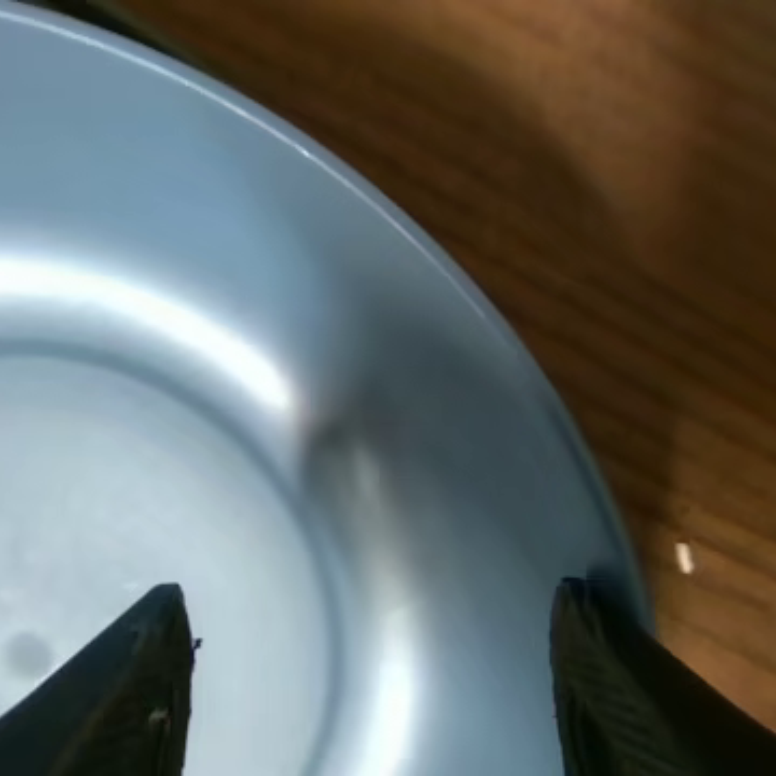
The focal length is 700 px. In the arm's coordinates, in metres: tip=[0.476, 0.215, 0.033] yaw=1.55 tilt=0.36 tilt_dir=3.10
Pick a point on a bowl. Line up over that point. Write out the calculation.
Bowl: at (14, 432)
Where the gripper would land: (371, 570)
Gap right in the picture ~ -0.063 m
Gap up in the picture ~ 0.024 m
Picture right, in the arm's axes = (cos(yaw), sin(yaw)) = (cos(1.55), sin(1.55)) = (0.021, 1.000)
Picture up, in the arm's axes = (-sin(yaw), cos(yaw)) = (-1.000, 0.021)
Move = gap right * picture right + gap up * picture up = -0.063 * (0.021, 1.000) + 0.024 * (-1.000, 0.021) = (-0.025, -0.062) m
Target = tip + move = (0.476, 0.215) + (-0.025, -0.062) = (0.451, 0.153) m
Distance to move = sqrt((-0.025)**2 + (-0.062)**2) = 0.067 m
Lined up to begin with (within 0.02 m)? 0.067 >= 0.02, so no
